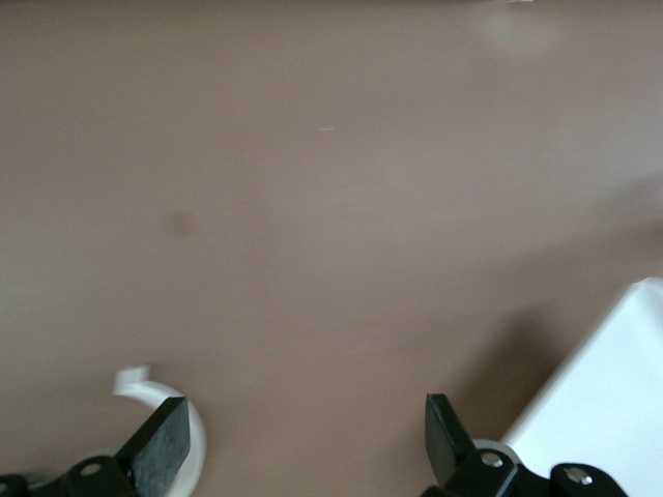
Let me know the depth of the point at <229, 187>. Report lengths in centimeters. Answer: Looks like 48.4 cm.
What's the depth to the point at <295, 286> (centimeters)? Answer: Its depth is about 49.4 cm.
What's the distance from my viewpoint to the point at <75, 297> (centimeters)? Answer: About 44.4 cm from the camera.
Find the depth of the point at <612, 227>. Report lengths in centimeters. Answer: The camera is 59.3 cm from the point at <612, 227>.
What distance separates the point at <612, 227> from the point at <229, 187> (centimeters)? Answer: approx 55.3 cm
Work out how far the point at <269, 372> is from the camera's viewpoint. Report lengths in centimeters. Answer: The point at <269, 372> sits about 48.3 cm away.
Estimate the camera's range to the point at <140, 251>. Report lengths in centimeters. Answer: Close to 46.0 cm.
Less than 20 cm between the lens and the point at <281, 335>? Reply YES or NO. Answer: NO.
